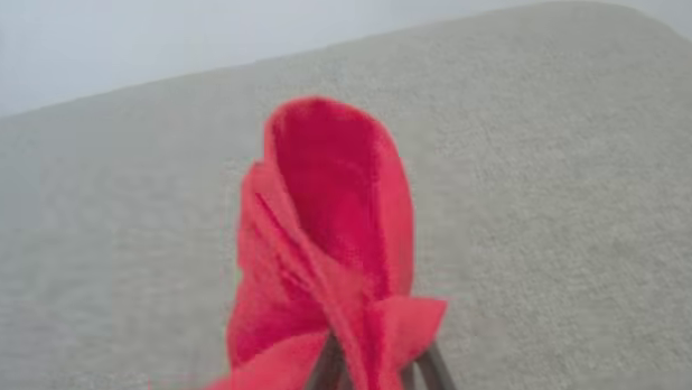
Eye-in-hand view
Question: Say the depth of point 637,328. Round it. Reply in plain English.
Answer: Estimated at 17 centimetres.

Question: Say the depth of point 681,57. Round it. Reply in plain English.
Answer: Estimated at 31 centimetres.

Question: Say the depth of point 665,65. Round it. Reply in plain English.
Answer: Estimated at 31 centimetres.

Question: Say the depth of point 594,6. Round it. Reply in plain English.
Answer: Estimated at 38 centimetres.

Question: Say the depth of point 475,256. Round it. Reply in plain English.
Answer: Estimated at 21 centimetres.

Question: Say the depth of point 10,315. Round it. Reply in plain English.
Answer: Estimated at 23 centimetres.

